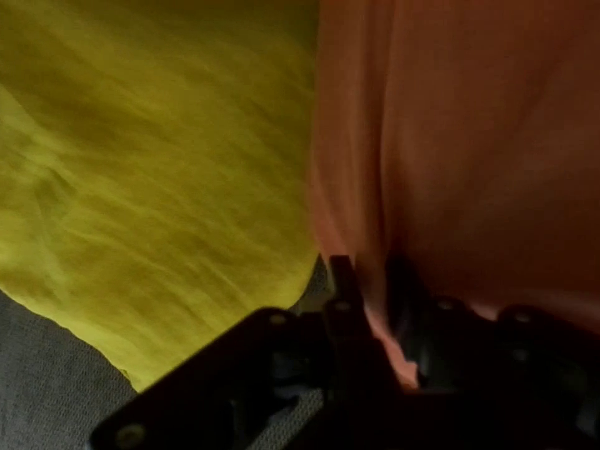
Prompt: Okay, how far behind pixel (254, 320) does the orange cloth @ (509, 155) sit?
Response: Around 1.7 inches.

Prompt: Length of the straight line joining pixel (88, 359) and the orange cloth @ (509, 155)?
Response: Around 12.6 inches.

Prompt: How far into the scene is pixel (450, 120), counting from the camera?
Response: Around 6.5 inches.

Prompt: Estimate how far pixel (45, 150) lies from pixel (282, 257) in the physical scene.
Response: Around 4.8 inches.

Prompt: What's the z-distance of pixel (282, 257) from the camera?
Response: Around 8.1 inches.

